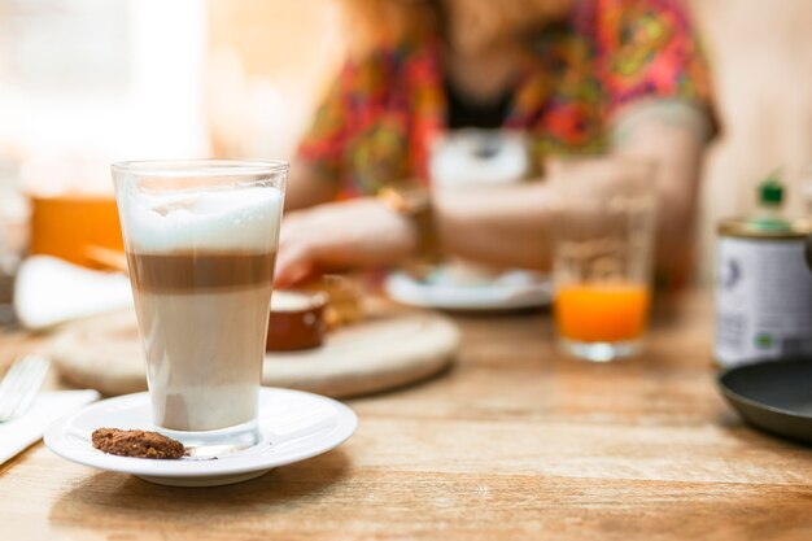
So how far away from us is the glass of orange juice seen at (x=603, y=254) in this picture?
0.990 m
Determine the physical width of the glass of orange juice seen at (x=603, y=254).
0.067 m
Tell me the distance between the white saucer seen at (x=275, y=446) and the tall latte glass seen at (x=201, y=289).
0.085 m
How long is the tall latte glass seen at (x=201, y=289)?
0.139 m
